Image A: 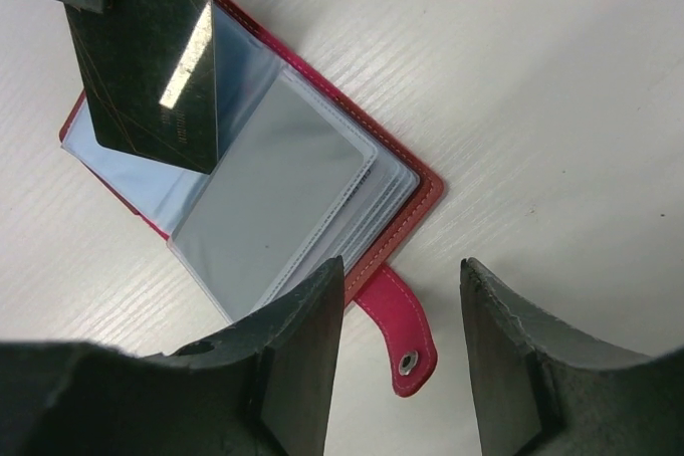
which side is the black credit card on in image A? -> left
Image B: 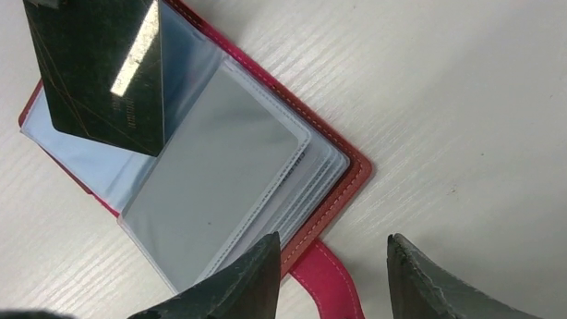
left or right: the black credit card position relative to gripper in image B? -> left
